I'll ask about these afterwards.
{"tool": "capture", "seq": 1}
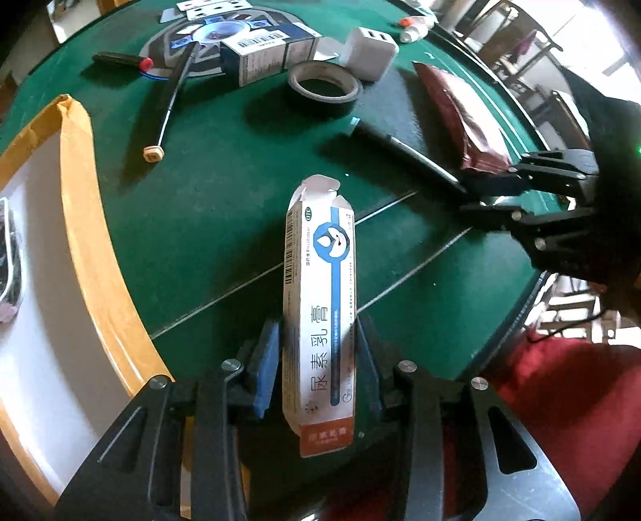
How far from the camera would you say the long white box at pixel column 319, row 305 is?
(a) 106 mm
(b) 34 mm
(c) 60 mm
(a) 106 mm
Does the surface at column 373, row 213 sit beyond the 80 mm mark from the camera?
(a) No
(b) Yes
(b) Yes
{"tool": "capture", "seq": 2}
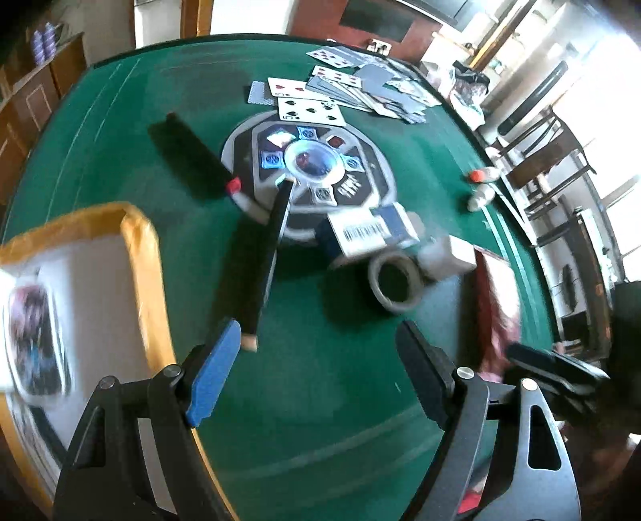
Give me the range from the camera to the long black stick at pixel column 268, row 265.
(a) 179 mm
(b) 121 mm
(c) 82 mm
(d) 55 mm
(a) 179 mm
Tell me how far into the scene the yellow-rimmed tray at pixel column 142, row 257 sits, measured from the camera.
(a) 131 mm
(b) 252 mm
(a) 131 mm
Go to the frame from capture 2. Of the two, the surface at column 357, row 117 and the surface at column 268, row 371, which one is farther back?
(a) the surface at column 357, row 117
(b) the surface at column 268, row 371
(a) the surface at column 357, row 117
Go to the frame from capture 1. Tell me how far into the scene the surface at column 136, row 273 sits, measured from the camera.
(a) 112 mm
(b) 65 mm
(a) 112 mm
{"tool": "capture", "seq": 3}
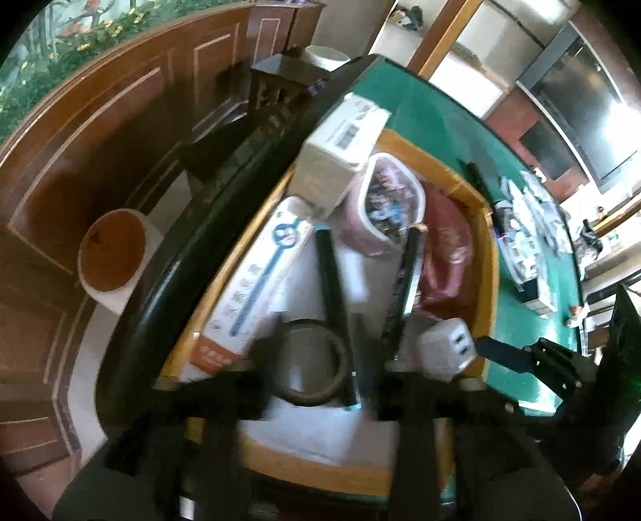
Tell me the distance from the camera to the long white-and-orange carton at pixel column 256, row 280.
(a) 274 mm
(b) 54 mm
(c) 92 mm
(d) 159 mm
(d) 159 mm
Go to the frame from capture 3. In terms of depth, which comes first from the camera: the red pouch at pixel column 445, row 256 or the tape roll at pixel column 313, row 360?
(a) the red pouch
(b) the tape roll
(b) the tape roll
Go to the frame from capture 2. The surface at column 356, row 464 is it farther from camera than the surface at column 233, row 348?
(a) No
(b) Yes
(b) Yes
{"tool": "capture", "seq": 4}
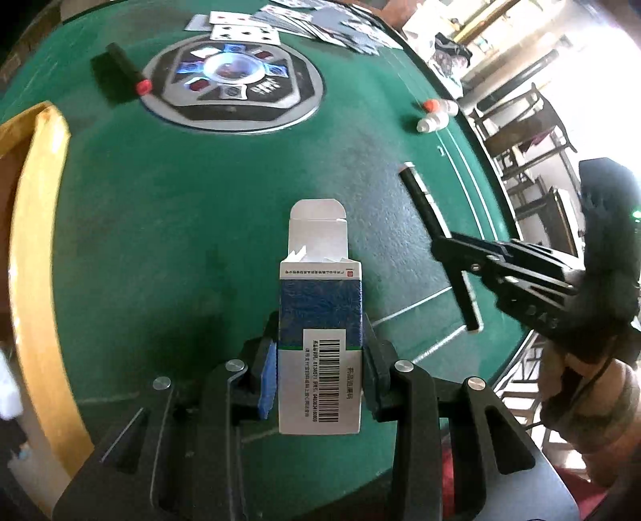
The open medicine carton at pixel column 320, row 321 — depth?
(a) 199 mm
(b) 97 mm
(b) 97 mm
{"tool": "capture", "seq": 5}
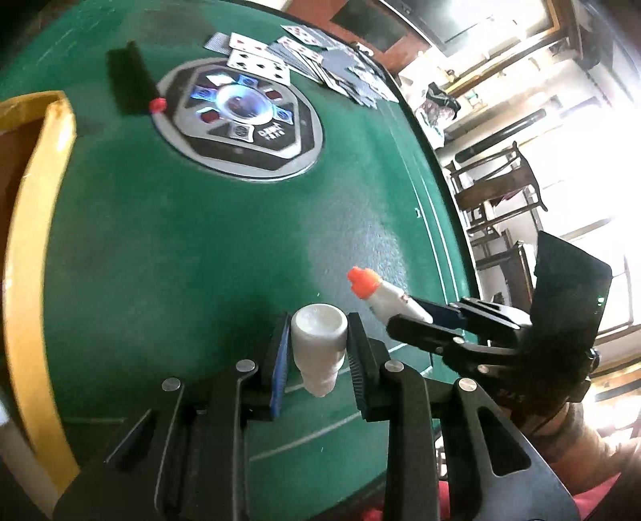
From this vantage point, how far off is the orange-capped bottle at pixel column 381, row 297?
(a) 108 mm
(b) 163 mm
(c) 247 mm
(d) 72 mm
(b) 163 mm
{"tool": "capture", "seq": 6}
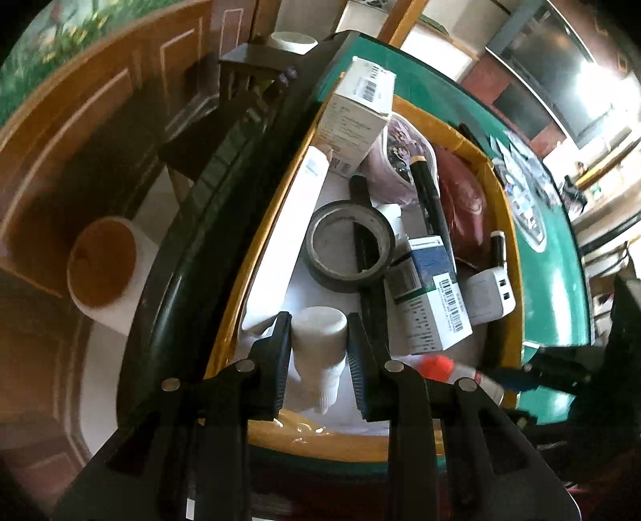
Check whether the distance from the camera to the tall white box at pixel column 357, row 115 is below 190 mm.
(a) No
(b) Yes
(b) Yes
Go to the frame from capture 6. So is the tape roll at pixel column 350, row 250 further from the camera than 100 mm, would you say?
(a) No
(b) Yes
(b) Yes
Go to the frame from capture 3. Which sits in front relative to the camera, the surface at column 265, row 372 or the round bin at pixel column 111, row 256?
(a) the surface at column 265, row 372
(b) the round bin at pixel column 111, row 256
(a) the surface at column 265, row 372
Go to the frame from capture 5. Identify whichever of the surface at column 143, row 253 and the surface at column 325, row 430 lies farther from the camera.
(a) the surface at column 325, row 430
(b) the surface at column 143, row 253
(a) the surface at column 325, row 430
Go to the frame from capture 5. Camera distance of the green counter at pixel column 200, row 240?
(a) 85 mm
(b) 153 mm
(b) 153 mm
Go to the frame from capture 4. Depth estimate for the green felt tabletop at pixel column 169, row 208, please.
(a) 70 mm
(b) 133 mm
(b) 133 mm
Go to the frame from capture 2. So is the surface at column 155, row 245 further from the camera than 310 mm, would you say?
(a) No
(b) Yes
(a) No
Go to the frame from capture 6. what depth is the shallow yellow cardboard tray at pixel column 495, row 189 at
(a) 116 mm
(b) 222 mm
(b) 222 mm
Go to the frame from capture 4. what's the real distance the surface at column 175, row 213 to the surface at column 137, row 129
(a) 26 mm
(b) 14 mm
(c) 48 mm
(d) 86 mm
(d) 86 mm
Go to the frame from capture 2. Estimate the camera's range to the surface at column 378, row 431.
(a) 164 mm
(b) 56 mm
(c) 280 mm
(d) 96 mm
(a) 164 mm
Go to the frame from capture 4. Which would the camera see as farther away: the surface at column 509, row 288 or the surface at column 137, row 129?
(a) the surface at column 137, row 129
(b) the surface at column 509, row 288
(a) the surface at column 137, row 129
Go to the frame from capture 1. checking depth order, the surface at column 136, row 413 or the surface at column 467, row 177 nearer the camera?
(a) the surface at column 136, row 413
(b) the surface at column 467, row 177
(a) the surface at column 136, row 413
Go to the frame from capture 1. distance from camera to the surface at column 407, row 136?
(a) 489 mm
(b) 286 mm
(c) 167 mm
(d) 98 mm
(c) 167 mm
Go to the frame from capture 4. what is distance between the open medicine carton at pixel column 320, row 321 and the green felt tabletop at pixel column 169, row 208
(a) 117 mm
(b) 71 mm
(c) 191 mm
(a) 117 mm
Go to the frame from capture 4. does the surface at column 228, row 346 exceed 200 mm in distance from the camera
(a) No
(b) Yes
(a) No
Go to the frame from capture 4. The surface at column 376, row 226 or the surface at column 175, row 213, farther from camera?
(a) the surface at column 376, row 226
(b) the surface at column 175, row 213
(a) the surface at column 376, row 226
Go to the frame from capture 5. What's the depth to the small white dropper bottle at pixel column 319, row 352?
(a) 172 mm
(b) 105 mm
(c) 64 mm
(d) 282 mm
(b) 105 mm
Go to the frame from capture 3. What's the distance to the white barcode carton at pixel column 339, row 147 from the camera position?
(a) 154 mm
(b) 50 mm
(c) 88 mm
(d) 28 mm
(a) 154 mm
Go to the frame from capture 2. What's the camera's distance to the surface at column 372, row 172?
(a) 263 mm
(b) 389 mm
(a) 263 mm
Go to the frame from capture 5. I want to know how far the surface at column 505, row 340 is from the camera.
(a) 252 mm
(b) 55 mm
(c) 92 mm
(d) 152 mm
(d) 152 mm
